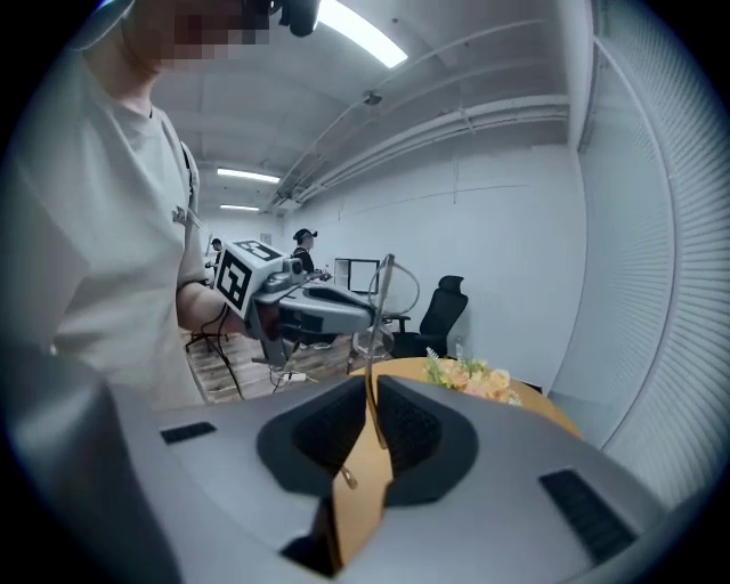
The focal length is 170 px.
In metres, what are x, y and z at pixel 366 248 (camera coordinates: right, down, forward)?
(-0.076, -0.765, 3.052)

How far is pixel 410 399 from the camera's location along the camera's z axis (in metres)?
0.076

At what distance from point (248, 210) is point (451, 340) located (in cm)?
704.9

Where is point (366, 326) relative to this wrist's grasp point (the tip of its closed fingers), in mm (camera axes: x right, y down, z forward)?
(2, -13, 80)

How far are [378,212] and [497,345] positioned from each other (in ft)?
8.597

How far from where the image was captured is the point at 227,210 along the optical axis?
4553mm

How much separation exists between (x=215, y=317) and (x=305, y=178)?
4918mm

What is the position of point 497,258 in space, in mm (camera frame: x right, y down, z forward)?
(1355, -342, 1579)

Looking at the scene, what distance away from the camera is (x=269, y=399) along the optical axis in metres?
0.066

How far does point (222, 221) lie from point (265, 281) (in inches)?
273.21

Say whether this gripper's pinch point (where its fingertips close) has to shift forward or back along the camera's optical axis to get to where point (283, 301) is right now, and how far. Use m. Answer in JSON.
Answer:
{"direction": "forward", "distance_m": 0.068}

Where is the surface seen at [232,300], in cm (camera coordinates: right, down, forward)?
(-15.7, 1.2, 16.4)

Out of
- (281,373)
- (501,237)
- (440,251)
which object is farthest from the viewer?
(440,251)

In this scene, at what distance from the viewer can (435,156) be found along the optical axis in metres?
1.964

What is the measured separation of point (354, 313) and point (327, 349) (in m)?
2.481

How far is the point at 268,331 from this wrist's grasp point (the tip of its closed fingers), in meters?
0.131

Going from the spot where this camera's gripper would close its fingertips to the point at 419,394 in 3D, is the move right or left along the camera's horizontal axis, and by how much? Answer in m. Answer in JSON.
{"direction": "right", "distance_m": 0.031}

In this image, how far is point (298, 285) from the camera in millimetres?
220

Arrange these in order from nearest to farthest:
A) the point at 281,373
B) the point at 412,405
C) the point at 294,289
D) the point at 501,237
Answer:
the point at 412,405, the point at 294,289, the point at 501,237, the point at 281,373

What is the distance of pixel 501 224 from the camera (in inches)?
59.52

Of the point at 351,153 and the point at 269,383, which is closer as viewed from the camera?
the point at 269,383

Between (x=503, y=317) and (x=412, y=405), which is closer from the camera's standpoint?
(x=412, y=405)

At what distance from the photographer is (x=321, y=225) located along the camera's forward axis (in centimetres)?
426.9

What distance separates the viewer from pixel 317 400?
0.228 ft

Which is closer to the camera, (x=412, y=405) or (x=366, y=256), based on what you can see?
(x=412, y=405)

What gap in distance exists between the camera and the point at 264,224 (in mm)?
5432

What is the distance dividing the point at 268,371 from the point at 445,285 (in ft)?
7.438
